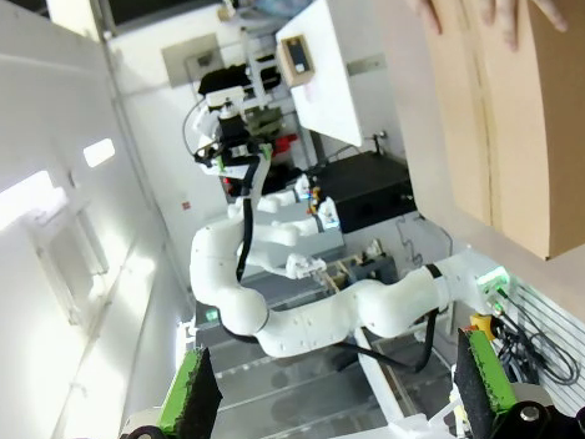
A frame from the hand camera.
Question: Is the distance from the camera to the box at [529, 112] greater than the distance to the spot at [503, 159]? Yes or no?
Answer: No.

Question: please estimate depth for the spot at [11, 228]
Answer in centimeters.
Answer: Approx. 251.0 centimeters.

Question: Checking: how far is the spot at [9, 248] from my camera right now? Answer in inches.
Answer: Approx. 94.9 inches.

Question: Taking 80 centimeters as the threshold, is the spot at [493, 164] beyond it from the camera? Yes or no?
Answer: No.

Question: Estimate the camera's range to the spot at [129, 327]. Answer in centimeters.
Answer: Approx. 400.2 centimeters.

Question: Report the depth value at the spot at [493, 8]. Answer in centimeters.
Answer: Approx. 44.1 centimeters.

